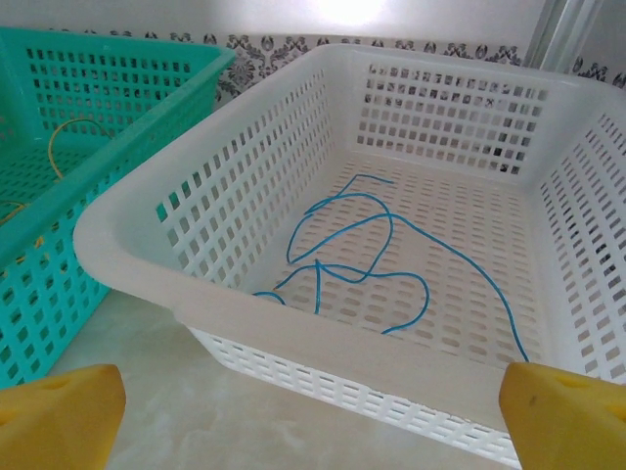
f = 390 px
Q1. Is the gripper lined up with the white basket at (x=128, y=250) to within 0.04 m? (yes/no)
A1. no

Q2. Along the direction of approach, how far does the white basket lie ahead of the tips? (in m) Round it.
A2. 0.06 m

